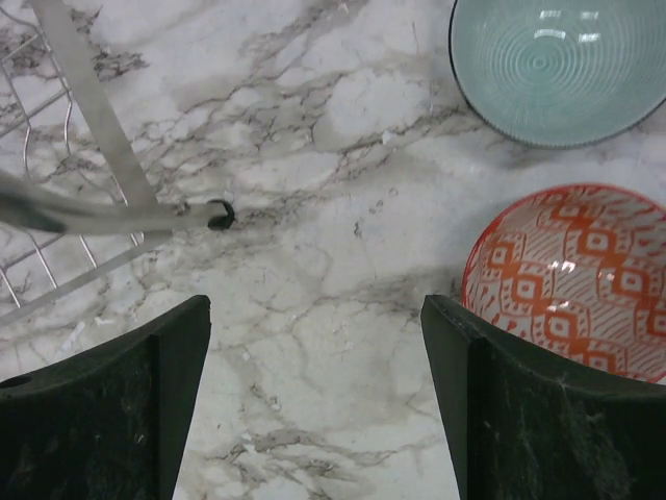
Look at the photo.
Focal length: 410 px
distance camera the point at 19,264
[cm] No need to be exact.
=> 35 centimetres
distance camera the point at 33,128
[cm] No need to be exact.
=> 33 centimetres
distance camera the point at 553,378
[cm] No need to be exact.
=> 7 centimetres
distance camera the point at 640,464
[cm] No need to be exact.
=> 5 centimetres
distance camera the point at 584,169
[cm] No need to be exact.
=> 26 centimetres
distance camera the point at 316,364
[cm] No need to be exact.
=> 31 centimetres
